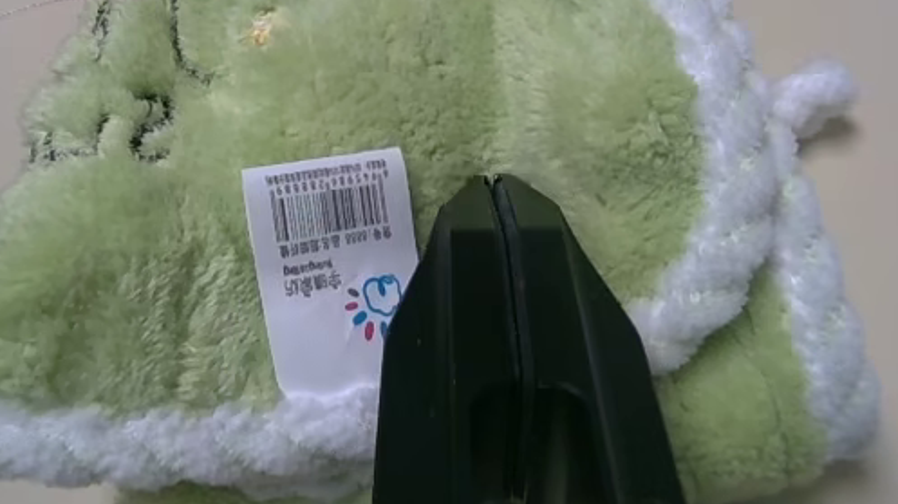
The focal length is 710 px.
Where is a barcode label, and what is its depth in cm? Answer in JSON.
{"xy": [327, 226], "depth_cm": 11.8}
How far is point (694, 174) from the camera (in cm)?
10.7
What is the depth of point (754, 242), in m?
0.104
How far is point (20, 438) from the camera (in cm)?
10.5
